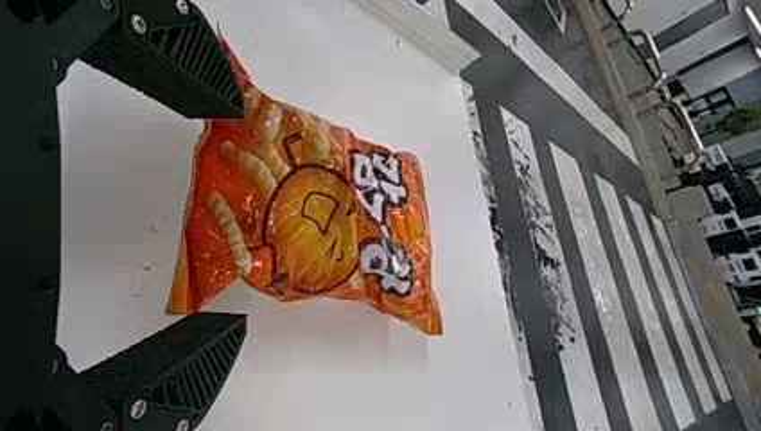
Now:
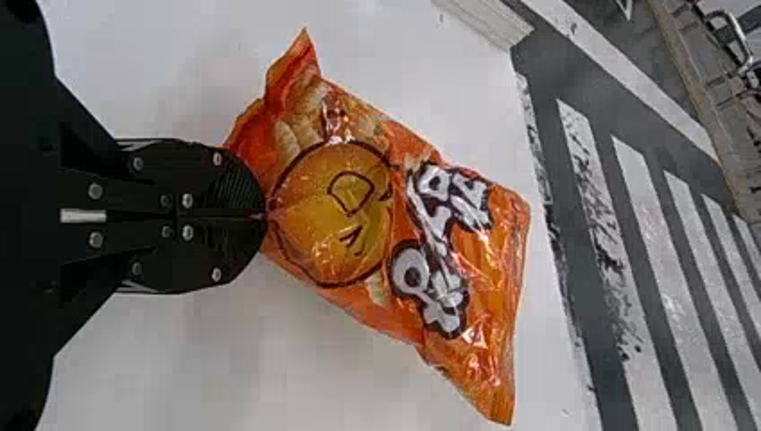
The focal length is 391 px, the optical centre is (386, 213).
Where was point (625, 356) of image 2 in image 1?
[561, 346]
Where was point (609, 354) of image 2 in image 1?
[547, 346]
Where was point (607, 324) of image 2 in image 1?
[546, 318]
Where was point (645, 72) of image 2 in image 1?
[577, 82]
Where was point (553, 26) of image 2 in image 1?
[497, 36]
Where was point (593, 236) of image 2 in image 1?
[532, 236]
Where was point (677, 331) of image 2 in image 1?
[605, 320]
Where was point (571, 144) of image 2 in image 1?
[513, 149]
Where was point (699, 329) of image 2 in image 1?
[623, 318]
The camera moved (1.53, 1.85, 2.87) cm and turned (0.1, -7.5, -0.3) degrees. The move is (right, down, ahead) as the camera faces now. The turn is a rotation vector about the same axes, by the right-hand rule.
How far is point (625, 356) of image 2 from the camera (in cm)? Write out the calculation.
In image 1: (561, 346)
Lens distortion: small
With the camera's turn undone = (561, 346) rotated by (-0.1, 7.5, 0.3) degrees = (626, 357)
Disparity in x = 626 − 625 = 1 px, too small to triangulate
Depth by eye ≈ 195.1 cm
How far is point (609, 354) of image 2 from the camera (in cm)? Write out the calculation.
In image 1: (547, 346)
Lens distortion: small
With the camera's turn undone = (547, 346) rotated by (-0.1, 7.5, 0.3) degrees = (610, 357)
Disparity in y = 357 − 354 = 3 px, too small to triangulate
Depth by eye ≈ 186.4 cm
